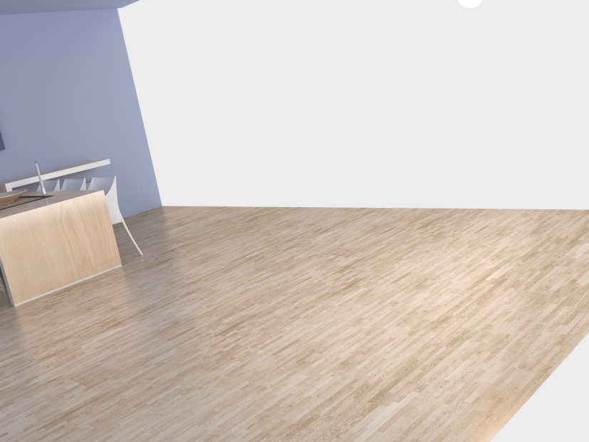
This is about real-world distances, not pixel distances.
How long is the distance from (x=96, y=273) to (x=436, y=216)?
3.01 metres

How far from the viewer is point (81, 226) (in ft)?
17.8

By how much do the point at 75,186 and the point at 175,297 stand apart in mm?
2618

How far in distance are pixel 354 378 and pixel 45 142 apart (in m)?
5.97

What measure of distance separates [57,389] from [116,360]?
35 cm

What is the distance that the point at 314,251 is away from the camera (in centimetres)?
503

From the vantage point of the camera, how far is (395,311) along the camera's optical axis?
139 inches

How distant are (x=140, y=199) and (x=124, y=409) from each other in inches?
230

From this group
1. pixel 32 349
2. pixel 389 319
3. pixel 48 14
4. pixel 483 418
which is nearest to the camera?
pixel 483 418

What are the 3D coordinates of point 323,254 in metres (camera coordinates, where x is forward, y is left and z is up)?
(4.91, -0.22, -0.26)

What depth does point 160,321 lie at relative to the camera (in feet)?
13.4

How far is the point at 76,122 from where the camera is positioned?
7837 millimetres

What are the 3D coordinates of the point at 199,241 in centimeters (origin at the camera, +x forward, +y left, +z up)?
(614, 93, -20)

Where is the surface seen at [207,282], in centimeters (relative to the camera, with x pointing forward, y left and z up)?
(474, 66, -46)

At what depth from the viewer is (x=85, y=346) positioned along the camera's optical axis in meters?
3.86

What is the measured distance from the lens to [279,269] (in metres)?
4.73

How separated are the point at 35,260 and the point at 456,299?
3.44 meters

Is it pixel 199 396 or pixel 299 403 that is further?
pixel 199 396

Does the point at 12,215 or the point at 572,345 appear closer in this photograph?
the point at 572,345

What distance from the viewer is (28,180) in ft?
22.8

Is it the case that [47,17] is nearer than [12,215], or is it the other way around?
[12,215]

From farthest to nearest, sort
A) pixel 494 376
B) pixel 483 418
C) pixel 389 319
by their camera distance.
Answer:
pixel 389 319 → pixel 494 376 → pixel 483 418

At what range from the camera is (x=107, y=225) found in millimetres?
5610
